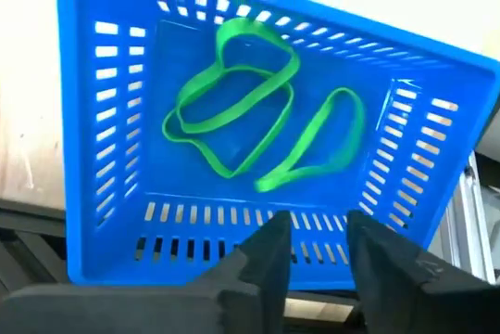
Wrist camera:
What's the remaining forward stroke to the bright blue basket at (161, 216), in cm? 3.6 cm
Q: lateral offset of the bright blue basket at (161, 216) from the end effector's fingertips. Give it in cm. left by 7.6 cm
